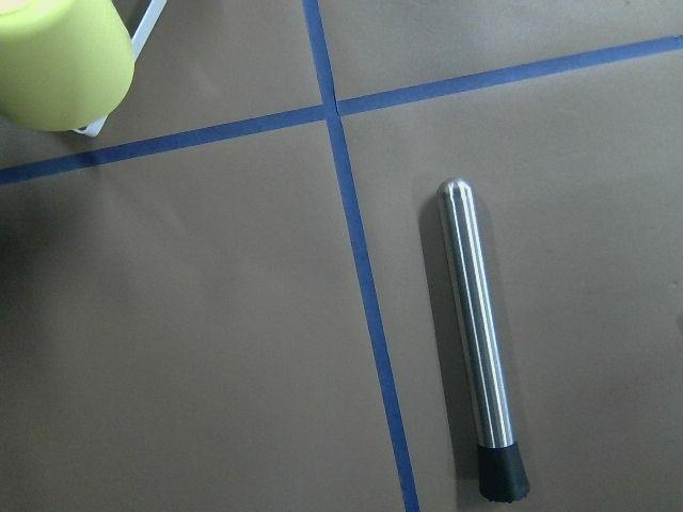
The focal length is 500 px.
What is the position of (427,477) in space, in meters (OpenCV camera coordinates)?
(0.058, 0.149, 0.337)

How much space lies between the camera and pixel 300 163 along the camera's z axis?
323mm

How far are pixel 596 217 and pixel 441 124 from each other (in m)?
0.121

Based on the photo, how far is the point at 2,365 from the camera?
32.4 centimetres

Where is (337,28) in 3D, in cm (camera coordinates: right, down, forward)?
(-0.3, -14.8, 31.9)

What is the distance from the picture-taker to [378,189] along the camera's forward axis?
32.5cm

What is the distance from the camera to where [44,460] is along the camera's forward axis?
32.8 centimetres

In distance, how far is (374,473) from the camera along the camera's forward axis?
336mm

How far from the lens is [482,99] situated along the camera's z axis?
32.4 centimetres

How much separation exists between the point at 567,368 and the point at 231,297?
0.758 feet

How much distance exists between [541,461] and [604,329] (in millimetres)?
100

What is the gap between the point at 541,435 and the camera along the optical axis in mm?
338

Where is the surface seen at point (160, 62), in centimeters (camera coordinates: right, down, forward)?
(-11.6, -12.5, 31.6)

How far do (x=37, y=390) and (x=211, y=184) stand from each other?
17.8cm

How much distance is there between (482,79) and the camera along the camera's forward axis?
0.324 m

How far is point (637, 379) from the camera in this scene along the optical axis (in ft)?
1.109

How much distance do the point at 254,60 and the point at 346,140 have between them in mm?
77

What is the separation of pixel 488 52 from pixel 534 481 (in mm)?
290
